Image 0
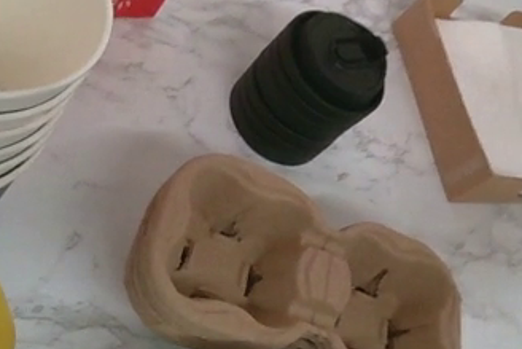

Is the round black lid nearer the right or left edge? right
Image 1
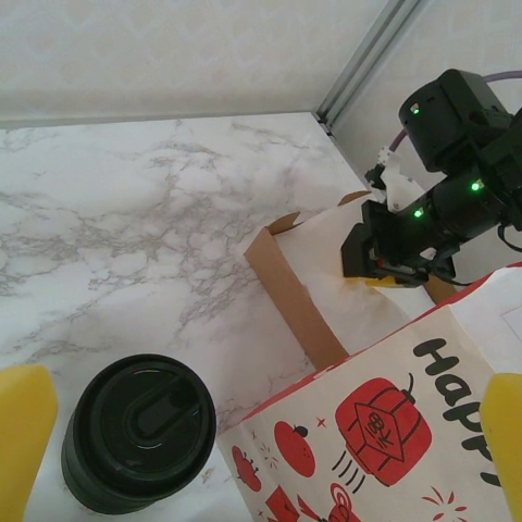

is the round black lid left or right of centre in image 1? left
